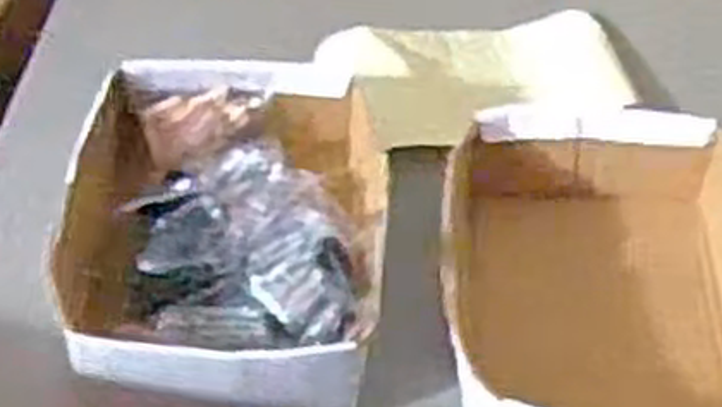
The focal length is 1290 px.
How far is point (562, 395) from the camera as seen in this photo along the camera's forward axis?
0.783 m

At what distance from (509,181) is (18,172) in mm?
343

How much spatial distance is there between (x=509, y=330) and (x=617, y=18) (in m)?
0.351

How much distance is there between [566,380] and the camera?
79.0 cm

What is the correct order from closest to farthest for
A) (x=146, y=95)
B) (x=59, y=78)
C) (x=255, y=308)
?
(x=255, y=308), (x=146, y=95), (x=59, y=78)

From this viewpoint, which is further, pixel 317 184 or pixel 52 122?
pixel 52 122

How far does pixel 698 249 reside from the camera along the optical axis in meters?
0.840

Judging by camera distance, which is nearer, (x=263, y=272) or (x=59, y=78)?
(x=263, y=272)

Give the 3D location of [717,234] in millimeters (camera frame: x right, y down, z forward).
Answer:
(230, 20, 843)

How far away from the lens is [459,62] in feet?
3.166

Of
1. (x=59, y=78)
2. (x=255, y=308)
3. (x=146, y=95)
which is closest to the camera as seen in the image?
(x=255, y=308)

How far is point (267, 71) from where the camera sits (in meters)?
0.893

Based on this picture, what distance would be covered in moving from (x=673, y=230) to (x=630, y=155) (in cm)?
7.8

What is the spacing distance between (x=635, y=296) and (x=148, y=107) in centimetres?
34.2

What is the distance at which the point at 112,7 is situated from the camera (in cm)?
100.6

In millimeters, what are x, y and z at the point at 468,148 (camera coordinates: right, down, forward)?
(70, -36, 845)

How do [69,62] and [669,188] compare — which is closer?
[669,188]

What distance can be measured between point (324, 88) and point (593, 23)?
0.832 feet

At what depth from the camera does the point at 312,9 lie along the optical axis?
3.564 ft

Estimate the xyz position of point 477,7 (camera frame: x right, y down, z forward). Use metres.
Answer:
(0.096, -0.163, 1.083)

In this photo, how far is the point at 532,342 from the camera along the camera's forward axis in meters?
0.814

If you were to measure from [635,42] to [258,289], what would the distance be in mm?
431

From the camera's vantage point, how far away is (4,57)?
3.505ft
